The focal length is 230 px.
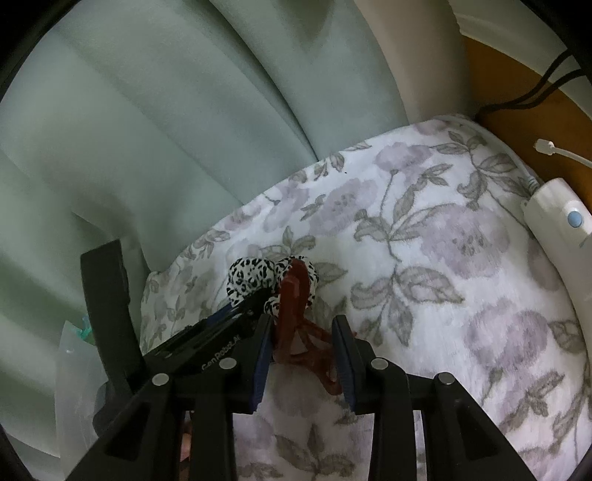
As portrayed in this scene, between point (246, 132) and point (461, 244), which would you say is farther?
point (246, 132)

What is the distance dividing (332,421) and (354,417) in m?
0.017

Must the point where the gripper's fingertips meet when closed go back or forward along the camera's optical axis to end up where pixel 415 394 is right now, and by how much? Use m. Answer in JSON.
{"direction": "back", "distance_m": 0.067}

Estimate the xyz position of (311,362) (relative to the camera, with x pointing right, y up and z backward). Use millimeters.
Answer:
(9, -74, -153)

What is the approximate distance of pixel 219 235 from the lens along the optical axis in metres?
0.316

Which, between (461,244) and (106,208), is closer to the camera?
(461,244)

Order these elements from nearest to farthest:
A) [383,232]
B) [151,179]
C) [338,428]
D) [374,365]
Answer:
[374,365], [338,428], [383,232], [151,179]

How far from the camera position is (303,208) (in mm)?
244

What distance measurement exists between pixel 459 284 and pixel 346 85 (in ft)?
0.666

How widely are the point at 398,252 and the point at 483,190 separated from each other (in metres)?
0.094

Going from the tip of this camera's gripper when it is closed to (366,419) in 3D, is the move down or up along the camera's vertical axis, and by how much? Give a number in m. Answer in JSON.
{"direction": "down", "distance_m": 0.066}

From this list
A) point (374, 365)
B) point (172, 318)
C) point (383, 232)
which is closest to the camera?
point (374, 365)

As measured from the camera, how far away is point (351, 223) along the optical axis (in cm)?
19.7

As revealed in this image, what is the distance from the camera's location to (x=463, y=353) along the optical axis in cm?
10.2

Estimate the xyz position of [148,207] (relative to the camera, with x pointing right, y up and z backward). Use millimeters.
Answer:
(-213, 73, -264)

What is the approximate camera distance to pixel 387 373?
0.226 ft

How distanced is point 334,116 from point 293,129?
0.148 feet

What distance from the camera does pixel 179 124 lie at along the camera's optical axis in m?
0.172

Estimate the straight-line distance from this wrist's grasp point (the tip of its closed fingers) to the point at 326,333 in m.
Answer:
0.033

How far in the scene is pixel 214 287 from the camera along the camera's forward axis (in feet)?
0.893

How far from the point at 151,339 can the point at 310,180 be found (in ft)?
1.201

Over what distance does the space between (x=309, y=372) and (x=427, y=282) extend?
0.347 ft

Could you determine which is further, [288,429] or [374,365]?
[288,429]

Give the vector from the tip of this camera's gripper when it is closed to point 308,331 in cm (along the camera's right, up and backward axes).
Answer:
(0.5, -1.4, -2.5)

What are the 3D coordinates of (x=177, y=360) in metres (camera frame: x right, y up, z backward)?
(-0.062, -0.051, -0.095)

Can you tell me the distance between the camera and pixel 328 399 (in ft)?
0.446

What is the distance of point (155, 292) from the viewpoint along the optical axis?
38.2 cm
